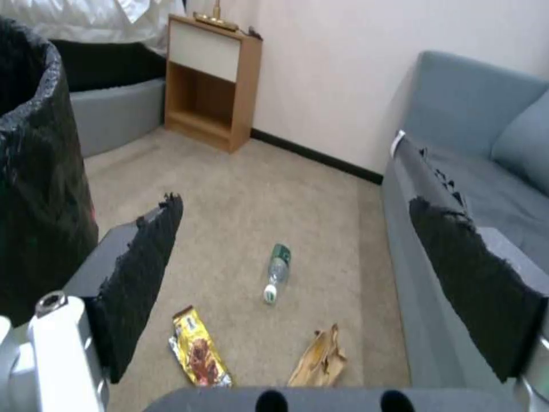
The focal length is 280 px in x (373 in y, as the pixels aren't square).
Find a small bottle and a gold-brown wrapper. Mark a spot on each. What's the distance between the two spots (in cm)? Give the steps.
Small bottle: at (279, 265), depth ≈ 77.7 cm
Gold-brown wrapper: at (191, 344), depth ≈ 57.6 cm
Difference in the image plane ≈ 20.6 cm
Depth difference = 77.7 − 57.6 = 20.1 cm
Total distance = √(difference in the image plane² + depth difference²) = √(20.6² + 20.1²) = 28.8 cm
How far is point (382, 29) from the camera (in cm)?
142.7
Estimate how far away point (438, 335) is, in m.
0.539
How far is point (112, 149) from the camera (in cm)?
118.5
